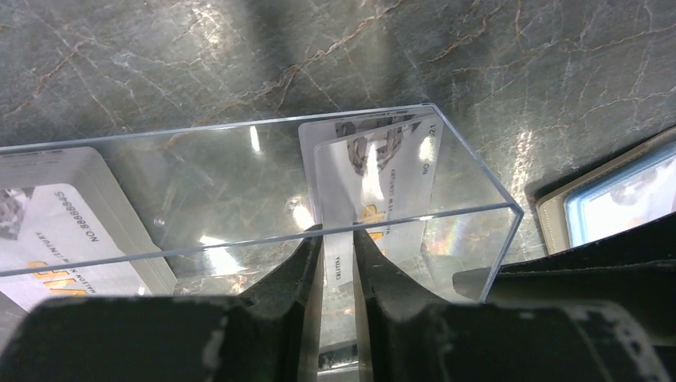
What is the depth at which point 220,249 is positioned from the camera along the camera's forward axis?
7.05 inches

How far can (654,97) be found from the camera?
0.507 ft

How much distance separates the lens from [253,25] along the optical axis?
4.40 inches

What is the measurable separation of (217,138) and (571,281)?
0.134 m

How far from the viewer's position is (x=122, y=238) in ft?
0.473

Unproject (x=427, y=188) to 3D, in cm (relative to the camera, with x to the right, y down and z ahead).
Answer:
(3.9, -0.2, 16.1)

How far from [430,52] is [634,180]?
5.15 inches

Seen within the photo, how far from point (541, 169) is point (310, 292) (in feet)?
0.479

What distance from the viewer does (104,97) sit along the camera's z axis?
12.0 cm

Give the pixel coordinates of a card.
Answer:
(338, 259)

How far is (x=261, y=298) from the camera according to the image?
0.075 m

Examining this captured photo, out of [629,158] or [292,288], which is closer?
[292,288]

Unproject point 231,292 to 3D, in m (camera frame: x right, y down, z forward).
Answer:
(-0.067, 0.059, 0.205)

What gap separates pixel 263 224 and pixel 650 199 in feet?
0.677

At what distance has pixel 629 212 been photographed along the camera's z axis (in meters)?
0.188

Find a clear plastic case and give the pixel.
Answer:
(239, 191)

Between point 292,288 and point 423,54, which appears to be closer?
point 292,288

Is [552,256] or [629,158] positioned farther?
[629,158]

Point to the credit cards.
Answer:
(375, 171)

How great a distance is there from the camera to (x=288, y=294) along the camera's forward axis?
0.079 meters
